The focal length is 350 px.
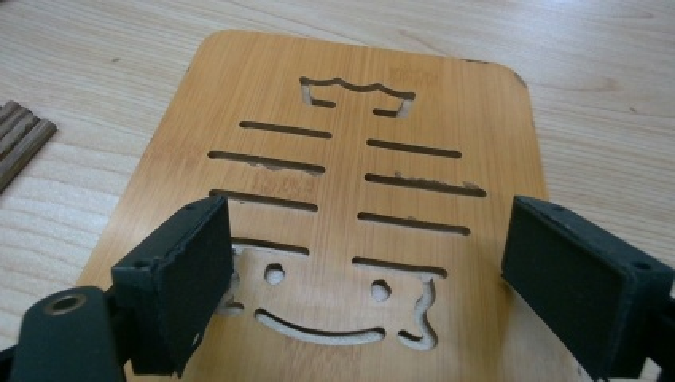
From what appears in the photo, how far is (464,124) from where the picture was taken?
13.4 centimetres

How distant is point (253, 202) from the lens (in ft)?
0.35

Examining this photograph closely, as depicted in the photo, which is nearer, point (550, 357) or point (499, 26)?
point (550, 357)

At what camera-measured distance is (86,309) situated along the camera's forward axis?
5.3 centimetres

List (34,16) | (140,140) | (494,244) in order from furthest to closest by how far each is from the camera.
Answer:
(34,16) > (140,140) > (494,244)

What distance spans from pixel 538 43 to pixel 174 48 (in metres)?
0.17

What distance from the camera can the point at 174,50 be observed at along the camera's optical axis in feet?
0.50

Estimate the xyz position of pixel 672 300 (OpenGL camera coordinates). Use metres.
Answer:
(0.055, -0.018, -0.056)

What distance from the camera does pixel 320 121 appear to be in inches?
5.19

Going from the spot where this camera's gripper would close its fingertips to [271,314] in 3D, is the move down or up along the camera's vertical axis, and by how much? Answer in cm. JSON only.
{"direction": "down", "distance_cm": 2.8}

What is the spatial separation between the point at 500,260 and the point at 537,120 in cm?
7.4

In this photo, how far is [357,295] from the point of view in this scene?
0.10 metres

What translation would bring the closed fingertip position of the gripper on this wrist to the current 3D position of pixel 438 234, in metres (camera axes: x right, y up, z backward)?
(0.024, -0.007, 0.002)

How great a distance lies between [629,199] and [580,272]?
0.08m

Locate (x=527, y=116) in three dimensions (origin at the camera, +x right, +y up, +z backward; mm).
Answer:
(76, 30, -137)

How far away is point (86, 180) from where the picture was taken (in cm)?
11.8

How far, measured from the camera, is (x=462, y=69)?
0.489 ft

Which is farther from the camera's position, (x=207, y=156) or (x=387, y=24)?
(x=387, y=24)

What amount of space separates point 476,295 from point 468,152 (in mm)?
57

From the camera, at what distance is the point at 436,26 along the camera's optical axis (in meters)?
0.17

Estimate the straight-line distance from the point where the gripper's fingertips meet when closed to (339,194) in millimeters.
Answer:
10

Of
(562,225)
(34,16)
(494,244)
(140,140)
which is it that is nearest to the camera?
(562,225)

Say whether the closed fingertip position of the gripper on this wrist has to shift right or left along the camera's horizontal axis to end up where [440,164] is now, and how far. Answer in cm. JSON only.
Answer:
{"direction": "right", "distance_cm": 2.8}

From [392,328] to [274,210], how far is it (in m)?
0.05

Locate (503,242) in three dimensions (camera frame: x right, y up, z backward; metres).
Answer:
(0.050, -0.016, -0.104)

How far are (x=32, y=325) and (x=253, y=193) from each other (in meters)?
0.07

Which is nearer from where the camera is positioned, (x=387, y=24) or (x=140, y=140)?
(x=140, y=140)
